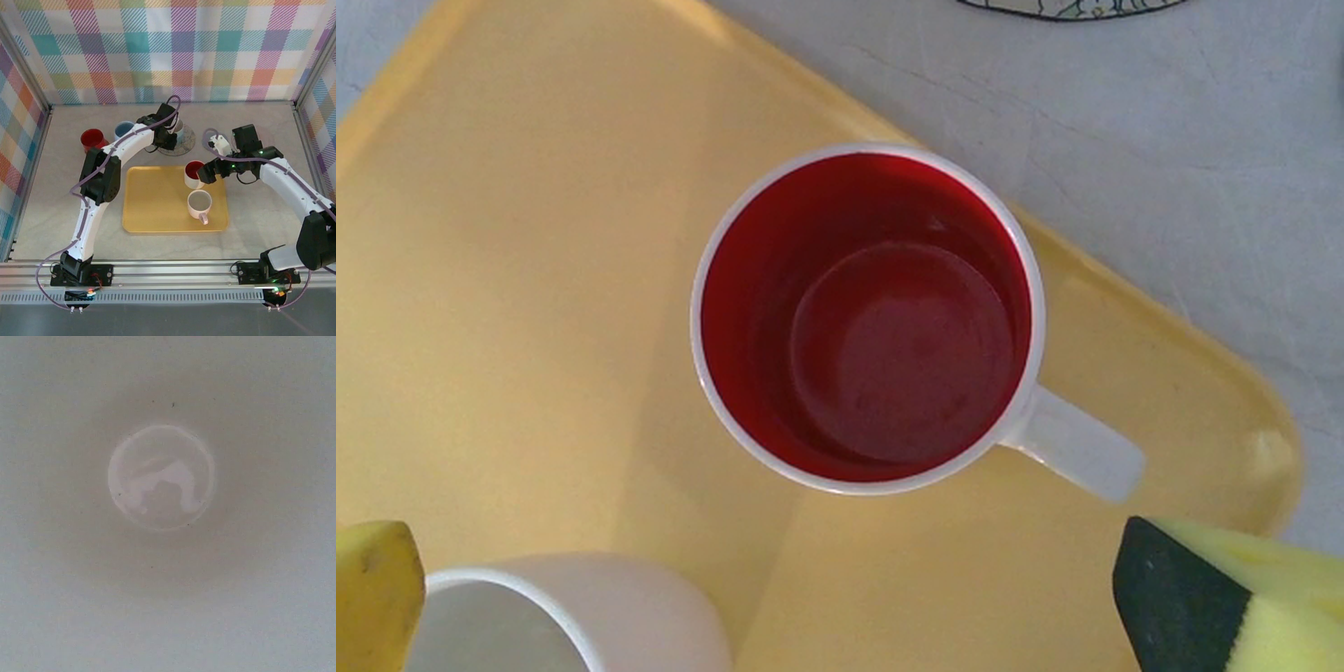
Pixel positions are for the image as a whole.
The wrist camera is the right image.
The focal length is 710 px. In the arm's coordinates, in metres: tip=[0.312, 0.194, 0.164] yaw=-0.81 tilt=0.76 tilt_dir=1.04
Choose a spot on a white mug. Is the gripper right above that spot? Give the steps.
White mug: pixel (577, 640)
Spot straight below the gripper: (885, 511)
Error right in the picture ≈ -0.056 m
Error up in the picture ≈ -0.023 m
Picture right, in the arm's axes = (cos(yaw), sin(yaw)) = (cos(-0.81), sin(-0.81)) = (0.689, -0.724)
Picture up, in the arm's axes = (-sin(yaw), cos(yaw)) = (0.724, 0.689)
Move = error right × picture right + error up × picture up = -0.056 × (0.689, -0.724) + (-0.023) × (0.724, 0.689) = (-0.055, 0.025) m
Goal = tip + move = (0.312, 0.194) + (-0.055, 0.025) = (0.257, 0.219) m
Distance to move = √((-0.055)² + 0.025²) = 0.060 m
Lined up (within 0.02 m)? 0.060 ≥ 0.02, so no
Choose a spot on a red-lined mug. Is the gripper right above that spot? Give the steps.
Red-lined mug: pixel (866, 314)
Spot straight below the gripper: (885, 511)
Error right in the picture ≈ -0.002 m
Error up in the picture ≈ 0.064 m
Picture right, in the arm's axes = (cos(yaw), sin(yaw)) = (cos(-0.81), sin(-0.81)) = (0.689, -0.724)
Picture up, in the arm's axes = (-sin(yaw), cos(yaw)) = (0.724, 0.689)
Move = error right × picture right + error up × picture up = -0.002 × (0.689, -0.724) + 0.064 × (0.724, 0.689) = (0.045, 0.046) m
Goal = tip + move = (0.312, 0.194) + (0.045, 0.046) = (0.357, 0.240) m
Distance to move = √(0.045² + 0.046²) = 0.064 m
Lined up (within 0.02 m)? 0.064 ≥ 0.02, so no
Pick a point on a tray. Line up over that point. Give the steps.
Tray: pixel (459, 269)
Spot straight below the gripper: (885, 511)
Error right in the picture ≈ -0.178 m
Error up in the picture ≈ 0.099 m
Picture right, in the arm's axes = (cos(yaw), sin(yaw)) = (cos(-0.81), sin(-0.81)) = (0.689, -0.724)
Picture up, in the arm's axes = (-sin(yaw), cos(yaw)) = (0.724, 0.689)
Move = error right × picture right + error up × picture up = -0.178 × (0.689, -0.724) + 0.099 × (0.724, 0.689) = (-0.051, 0.197) m
Goal = tip + move = (0.312, 0.194) + (-0.051, 0.197) = (0.261, 0.391) m
Distance to move = √((-0.051)² + 0.197²) = 0.203 m
Lined up already (within 0.02 m)? 0.203 ≥ 0.02, so no
